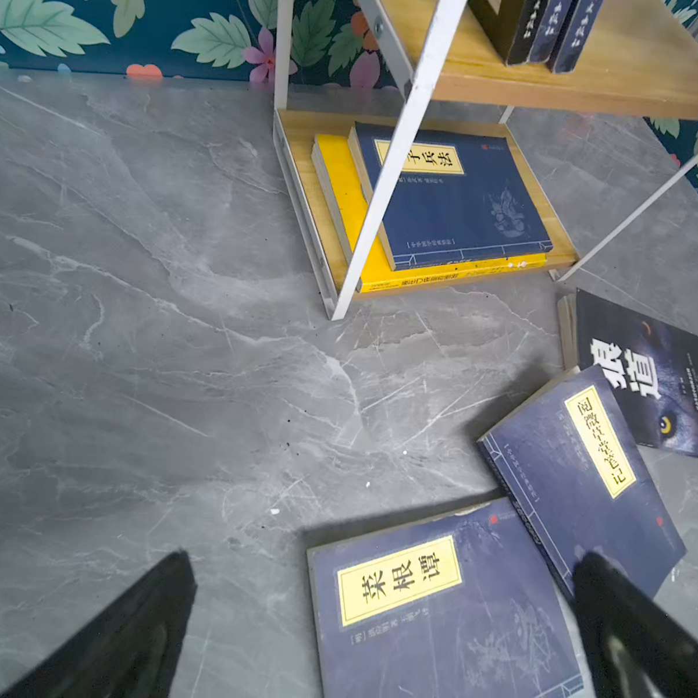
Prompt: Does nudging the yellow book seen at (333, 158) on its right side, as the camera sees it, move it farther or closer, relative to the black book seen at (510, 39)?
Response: Farther

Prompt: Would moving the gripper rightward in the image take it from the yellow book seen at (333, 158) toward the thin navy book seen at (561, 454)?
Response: Yes

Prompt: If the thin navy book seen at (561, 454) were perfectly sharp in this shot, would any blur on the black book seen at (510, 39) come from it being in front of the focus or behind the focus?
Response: In front of the focus

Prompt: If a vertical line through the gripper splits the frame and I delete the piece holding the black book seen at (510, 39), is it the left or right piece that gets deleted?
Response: Right

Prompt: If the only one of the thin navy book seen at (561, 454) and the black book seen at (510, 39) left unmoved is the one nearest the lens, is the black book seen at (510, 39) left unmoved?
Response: Yes

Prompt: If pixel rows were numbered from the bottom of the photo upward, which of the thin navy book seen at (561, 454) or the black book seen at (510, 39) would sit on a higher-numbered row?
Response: The black book

